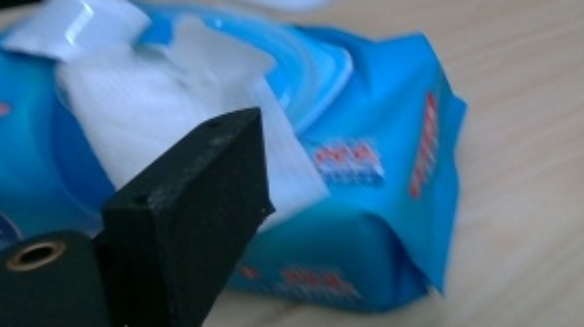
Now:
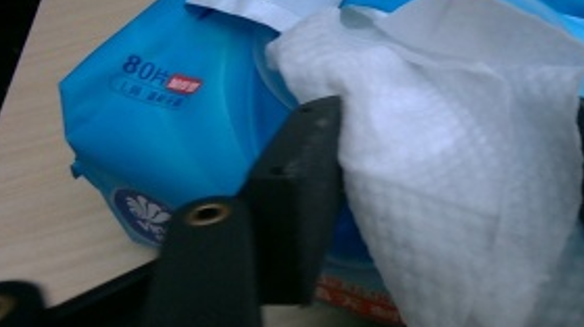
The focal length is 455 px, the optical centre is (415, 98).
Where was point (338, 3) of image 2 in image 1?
[133, 42]
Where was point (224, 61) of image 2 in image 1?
[32, 90]
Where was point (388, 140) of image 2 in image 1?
[139, 132]
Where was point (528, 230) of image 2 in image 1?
hidden
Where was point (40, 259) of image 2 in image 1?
out of view
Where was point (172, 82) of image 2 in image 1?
out of view
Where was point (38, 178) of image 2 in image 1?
out of view
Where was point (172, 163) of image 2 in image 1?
out of view
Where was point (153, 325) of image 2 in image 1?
on the gripper
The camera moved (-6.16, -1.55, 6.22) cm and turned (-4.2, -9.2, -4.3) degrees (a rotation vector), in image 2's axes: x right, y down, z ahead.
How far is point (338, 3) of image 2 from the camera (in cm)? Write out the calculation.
In image 1: (133, 42)
Lens distortion: small
With the camera's turn undone = (133, 42) rotated by (4.2, 9.2, 4.3) degrees = (229, -3)
Disparity in x = 229 - 338 = -109 px
Pixels from centre = 229 - 415 = -186 px
Depth = (focal length * move right - pixels from centre * move ahead) / disparity = (455 * (-6.16) - (-186) * 6.22) / (-109) = (-2802.8 - (-1156.92)) / (-109) = -1645.88 / (-109) = 15.1 cm
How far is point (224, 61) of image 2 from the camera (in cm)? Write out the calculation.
In image 1: (32, 90)
Lens distortion: small
With the camera's turn undone = (32, 90) rotated by (4.2, 9.2, 4.3) degrees = (144, 36)
Disparity in x = 144 - 224 = -80 px
Pixels from centre = 144 - 415 = -271 px
Depth = (focal length * move right - pixels from centre * move ahead) / disparity = (455 * (-6.16) - (-271) * 6.22) / (-80) = (-2802.8 - (-1685.62)) / (-80) = -1117.18 / (-80) = 14.0 cm
